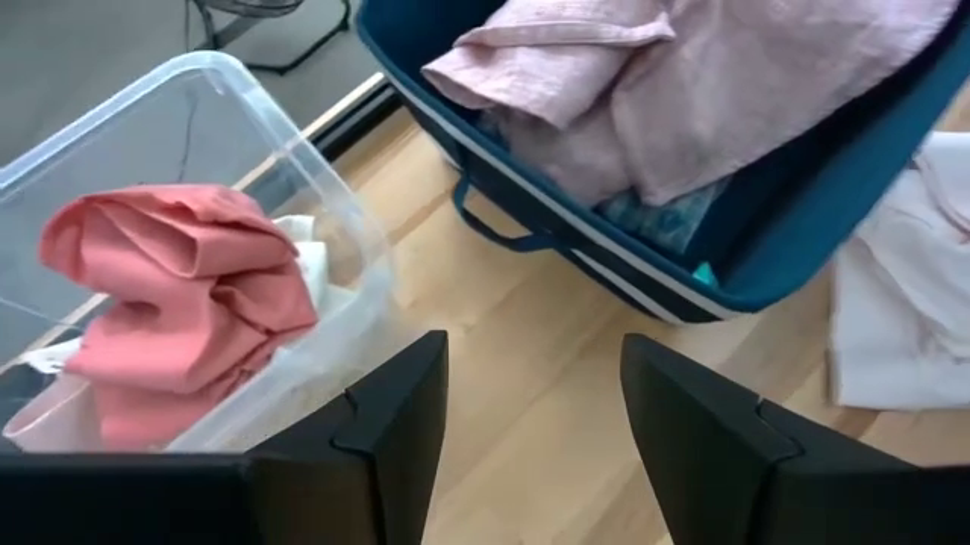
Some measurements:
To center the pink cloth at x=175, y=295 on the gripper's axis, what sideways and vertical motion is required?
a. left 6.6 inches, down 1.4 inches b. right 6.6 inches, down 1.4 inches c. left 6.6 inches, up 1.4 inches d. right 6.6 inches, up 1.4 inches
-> a
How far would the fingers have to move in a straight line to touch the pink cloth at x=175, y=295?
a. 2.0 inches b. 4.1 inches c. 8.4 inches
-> c
